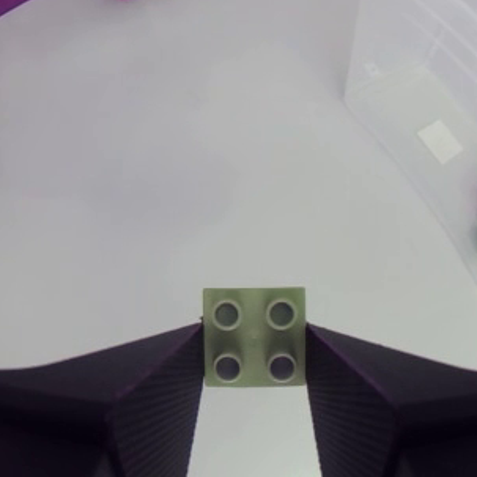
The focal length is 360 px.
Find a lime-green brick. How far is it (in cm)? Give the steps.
Location: (254, 339)
Edges: (253, 289), (255, 387)
Size in the image = √((255 − 253)² + (387 − 289)²) = 98 px
True size ≈ 2.9 cm
Distance from the camera = focal length × true size / size in the image = 360 × 2.9 / 98 = 10.7 cm
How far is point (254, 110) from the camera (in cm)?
31.4
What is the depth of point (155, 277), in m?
0.266
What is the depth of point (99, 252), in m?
0.270
